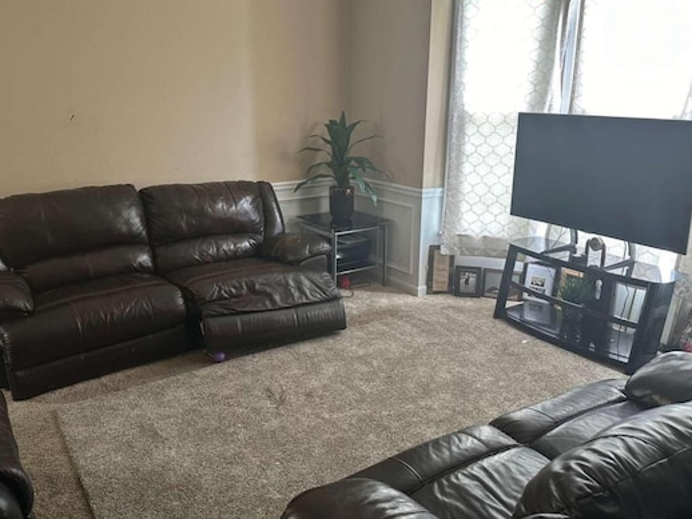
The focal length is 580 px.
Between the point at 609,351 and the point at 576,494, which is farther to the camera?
the point at 609,351

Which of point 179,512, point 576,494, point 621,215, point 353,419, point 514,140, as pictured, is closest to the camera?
point 576,494

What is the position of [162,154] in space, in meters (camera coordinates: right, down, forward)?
(-1.33, -0.76, 4.19)

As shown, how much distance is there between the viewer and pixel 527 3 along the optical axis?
13.1ft

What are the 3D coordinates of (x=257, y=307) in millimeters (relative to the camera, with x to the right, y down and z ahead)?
(-520, 280, 3416)

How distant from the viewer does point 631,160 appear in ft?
10.9

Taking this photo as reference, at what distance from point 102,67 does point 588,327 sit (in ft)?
11.7

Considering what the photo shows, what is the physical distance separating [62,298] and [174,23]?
2080 mm

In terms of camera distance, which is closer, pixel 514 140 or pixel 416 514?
pixel 416 514

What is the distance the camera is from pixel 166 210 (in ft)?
12.6

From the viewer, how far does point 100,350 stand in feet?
10.3

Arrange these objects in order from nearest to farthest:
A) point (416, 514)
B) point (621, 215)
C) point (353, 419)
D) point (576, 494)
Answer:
point (576, 494), point (416, 514), point (353, 419), point (621, 215)

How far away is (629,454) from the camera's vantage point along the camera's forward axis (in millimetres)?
1030

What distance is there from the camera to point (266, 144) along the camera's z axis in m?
4.64

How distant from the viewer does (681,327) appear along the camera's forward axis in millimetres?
3505

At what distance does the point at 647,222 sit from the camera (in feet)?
10.8

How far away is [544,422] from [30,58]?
3.57 metres

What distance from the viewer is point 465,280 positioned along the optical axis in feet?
15.0

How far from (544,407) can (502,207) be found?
246cm

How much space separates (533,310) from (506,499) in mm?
2712

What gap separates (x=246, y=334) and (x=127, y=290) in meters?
0.71

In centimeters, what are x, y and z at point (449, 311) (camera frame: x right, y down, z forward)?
(76, 38, 426)
